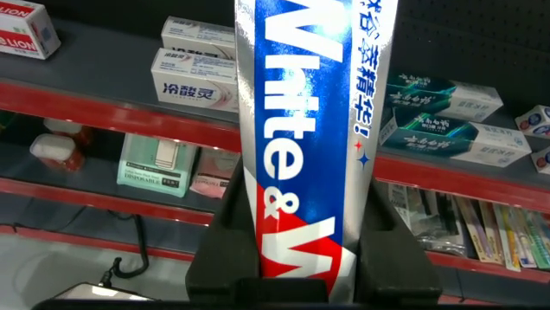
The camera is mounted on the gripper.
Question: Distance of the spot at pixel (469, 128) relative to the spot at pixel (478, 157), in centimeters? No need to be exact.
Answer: ~6 centimeters.

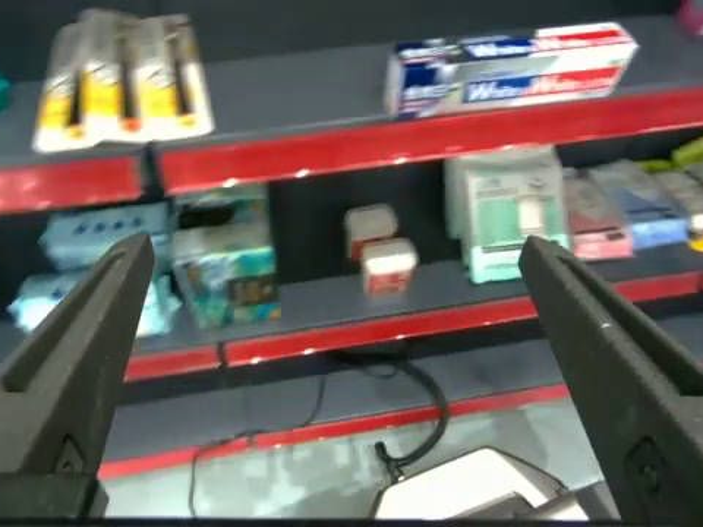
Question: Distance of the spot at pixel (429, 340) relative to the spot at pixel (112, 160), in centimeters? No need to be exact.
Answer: ~95 centimeters.

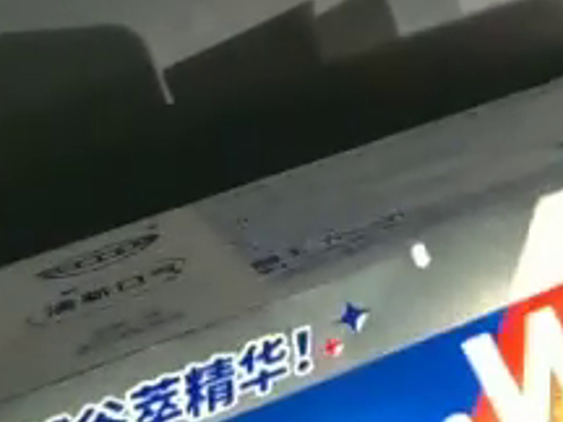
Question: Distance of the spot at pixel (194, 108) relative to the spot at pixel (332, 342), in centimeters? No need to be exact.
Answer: ~6 centimeters.

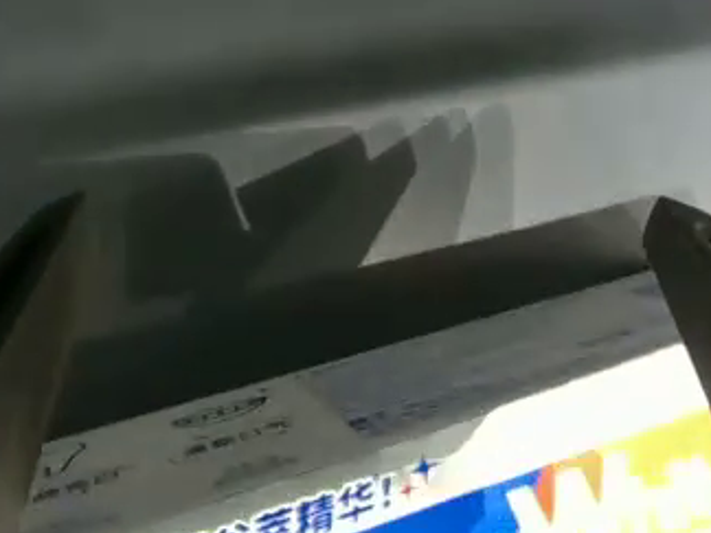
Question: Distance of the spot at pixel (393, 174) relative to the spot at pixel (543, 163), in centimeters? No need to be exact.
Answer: ~4 centimeters.

